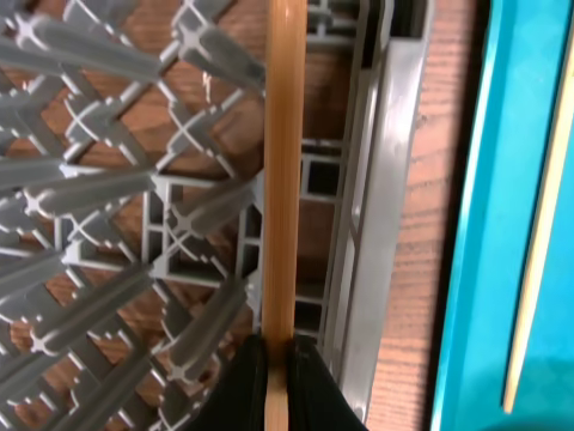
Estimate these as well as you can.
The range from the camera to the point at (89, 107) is 179 millimeters.
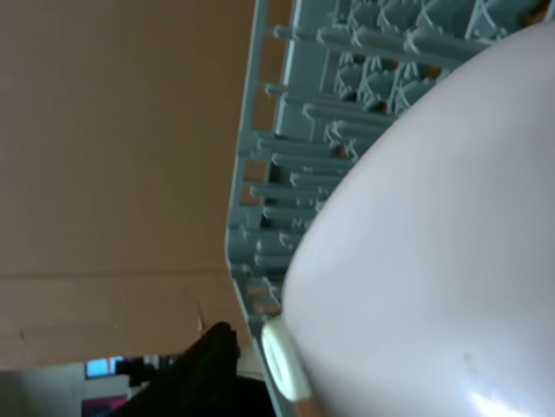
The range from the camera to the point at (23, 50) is 424 millimeters.
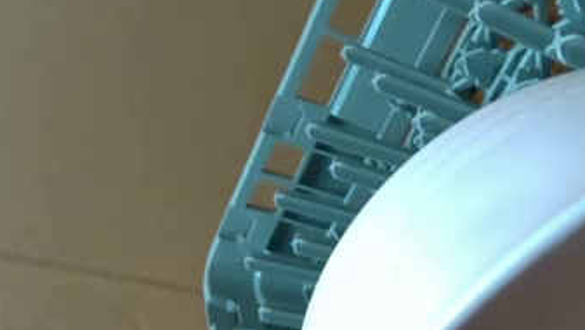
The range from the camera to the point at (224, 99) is 486 millimeters.
